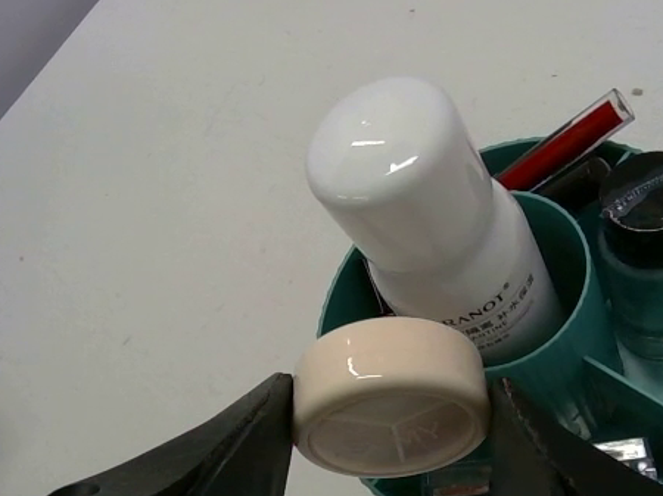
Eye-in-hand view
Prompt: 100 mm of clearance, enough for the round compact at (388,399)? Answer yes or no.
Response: yes

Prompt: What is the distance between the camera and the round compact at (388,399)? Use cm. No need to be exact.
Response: The depth is 13 cm.

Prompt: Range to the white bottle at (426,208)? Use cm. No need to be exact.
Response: It's about 12 cm away.

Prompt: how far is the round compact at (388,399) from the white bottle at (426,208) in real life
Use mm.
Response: Looks like 43 mm.

